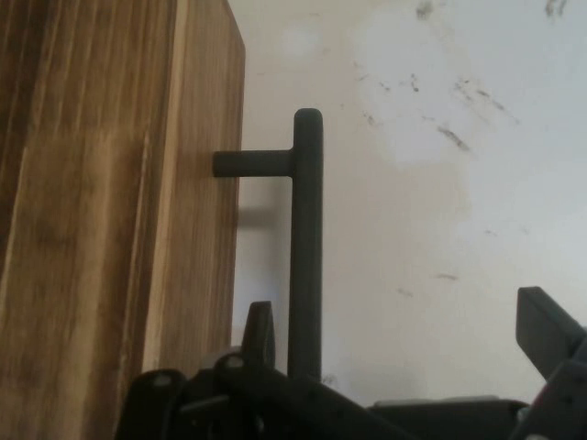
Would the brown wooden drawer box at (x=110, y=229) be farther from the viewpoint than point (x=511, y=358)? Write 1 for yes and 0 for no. 0
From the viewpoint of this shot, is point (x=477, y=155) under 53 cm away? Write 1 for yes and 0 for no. 1
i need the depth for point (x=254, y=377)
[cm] 12 cm
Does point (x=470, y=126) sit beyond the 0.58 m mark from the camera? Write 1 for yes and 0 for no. 0
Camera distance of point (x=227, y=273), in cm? 31 cm
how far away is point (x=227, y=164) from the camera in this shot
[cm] 28 cm
